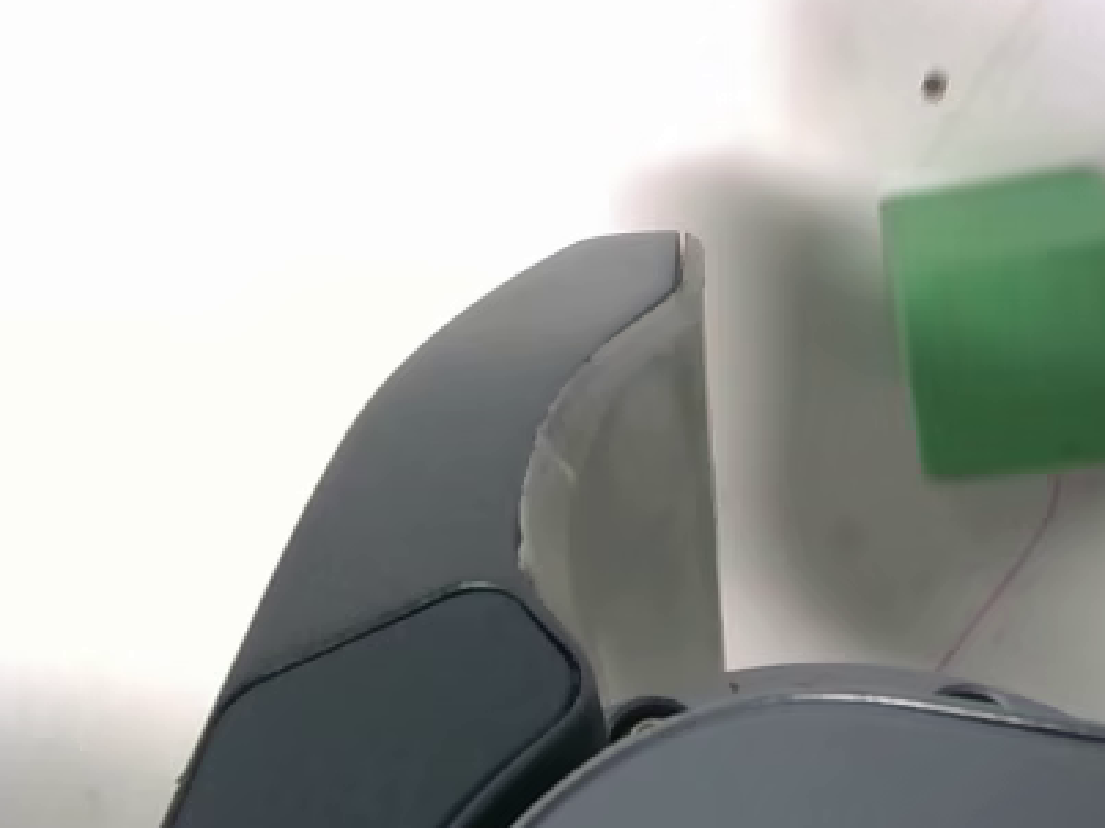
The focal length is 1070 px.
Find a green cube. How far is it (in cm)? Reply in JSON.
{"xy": [1024, 319], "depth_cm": 17.7}
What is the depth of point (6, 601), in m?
0.269
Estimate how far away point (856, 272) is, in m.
0.213
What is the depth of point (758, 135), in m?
0.204
